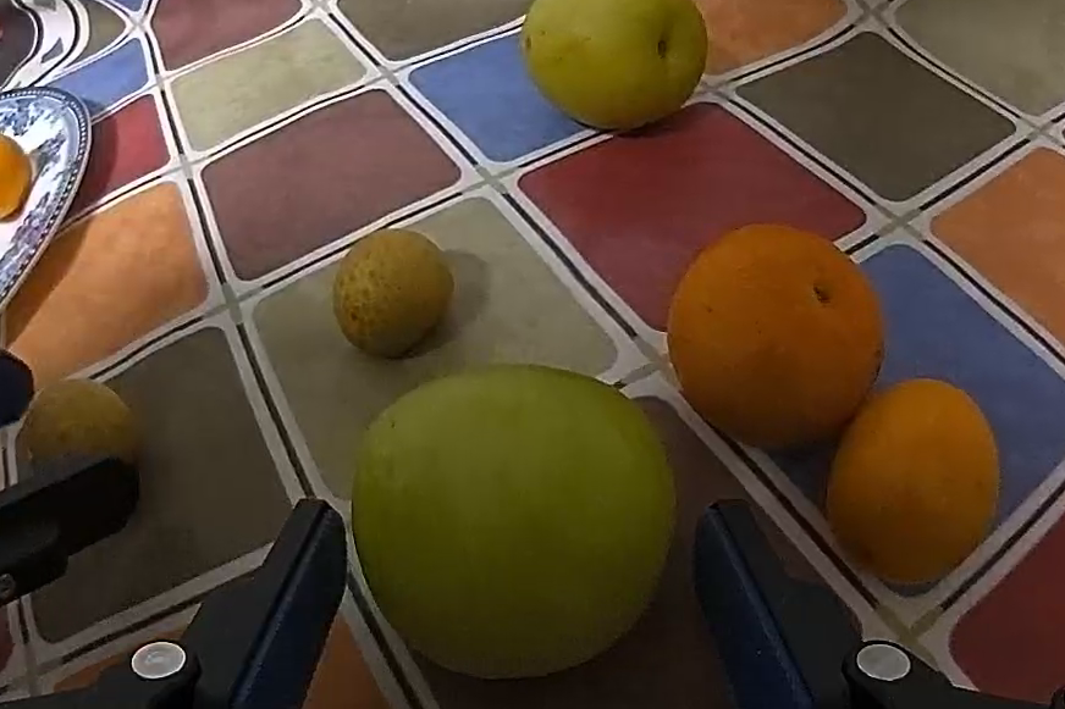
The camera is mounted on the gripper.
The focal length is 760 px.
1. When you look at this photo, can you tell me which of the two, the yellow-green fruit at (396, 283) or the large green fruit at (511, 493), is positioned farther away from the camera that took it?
yellow-green fruit
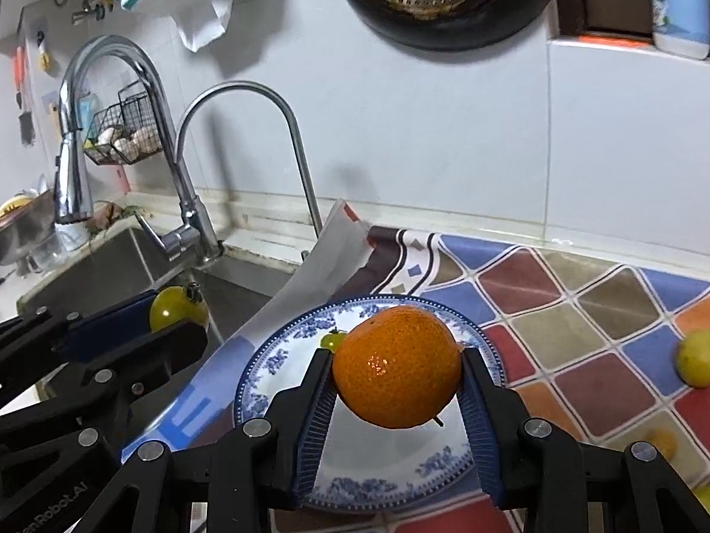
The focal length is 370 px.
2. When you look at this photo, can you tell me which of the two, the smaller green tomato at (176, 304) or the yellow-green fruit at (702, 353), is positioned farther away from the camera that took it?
yellow-green fruit
